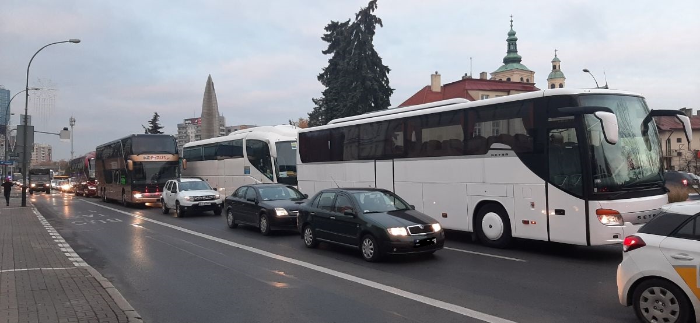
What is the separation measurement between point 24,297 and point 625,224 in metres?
10.1

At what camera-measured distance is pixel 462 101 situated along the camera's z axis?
13234mm

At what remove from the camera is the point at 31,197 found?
46.9 meters

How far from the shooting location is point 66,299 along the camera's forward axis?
6988 millimetres

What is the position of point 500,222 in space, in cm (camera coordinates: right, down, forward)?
(339, 137, 1162)

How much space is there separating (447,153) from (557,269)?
4.39m

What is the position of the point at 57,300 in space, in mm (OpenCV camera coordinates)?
(-3948, 1878, 6965)

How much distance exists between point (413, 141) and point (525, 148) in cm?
362

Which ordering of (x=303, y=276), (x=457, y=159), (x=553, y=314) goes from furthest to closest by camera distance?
(x=457, y=159) > (x=303, y=276) > (x=553, y=314)

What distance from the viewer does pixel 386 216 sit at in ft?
34.3

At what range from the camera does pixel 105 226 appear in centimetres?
1841

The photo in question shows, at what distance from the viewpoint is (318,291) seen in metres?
7.86

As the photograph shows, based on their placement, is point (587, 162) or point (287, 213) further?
point (287, 213)

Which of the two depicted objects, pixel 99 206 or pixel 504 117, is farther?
pixel 99 206

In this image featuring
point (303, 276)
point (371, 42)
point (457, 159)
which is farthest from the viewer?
point (371, 42)

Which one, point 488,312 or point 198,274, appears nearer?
point 488,312

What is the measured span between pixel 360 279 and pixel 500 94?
6810 centimetres

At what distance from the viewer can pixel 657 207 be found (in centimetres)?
1016

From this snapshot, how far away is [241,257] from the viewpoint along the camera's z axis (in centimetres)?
1111

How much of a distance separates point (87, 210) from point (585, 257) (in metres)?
24.8

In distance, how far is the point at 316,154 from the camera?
1809cm

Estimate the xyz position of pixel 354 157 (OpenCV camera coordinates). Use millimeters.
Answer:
(137, -137, 16172)

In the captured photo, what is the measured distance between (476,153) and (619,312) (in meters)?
6.14
